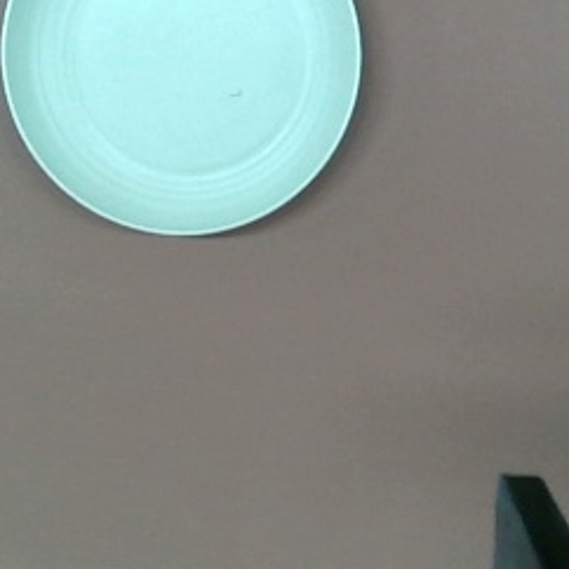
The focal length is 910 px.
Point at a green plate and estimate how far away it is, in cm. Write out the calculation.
Pixel: (184, 55)
Opposite edges: (1, 54), (363, 54)
Apparent size = 363 − 1 = 362 px
Real size ≈ 22.9 cm
Distance from the camera = focal length × real size / apparent size = 910 × 22.9 / 362 = 57.6 cm
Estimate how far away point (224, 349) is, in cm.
61.9
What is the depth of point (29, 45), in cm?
58.2
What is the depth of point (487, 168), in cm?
60.0
